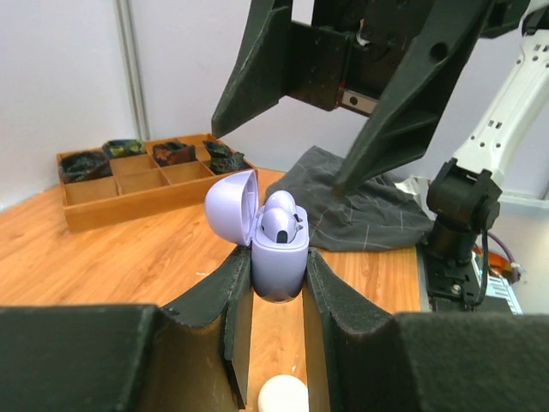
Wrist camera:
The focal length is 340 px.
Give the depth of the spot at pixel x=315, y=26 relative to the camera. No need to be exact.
21 centimeters

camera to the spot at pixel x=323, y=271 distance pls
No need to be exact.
11 centimeters

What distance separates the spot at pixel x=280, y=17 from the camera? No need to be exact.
20 centimeters

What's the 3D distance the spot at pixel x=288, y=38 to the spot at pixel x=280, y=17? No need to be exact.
2 centimeters

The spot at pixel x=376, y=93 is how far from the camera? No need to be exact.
22 centimeters

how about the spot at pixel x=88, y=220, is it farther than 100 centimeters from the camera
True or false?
false

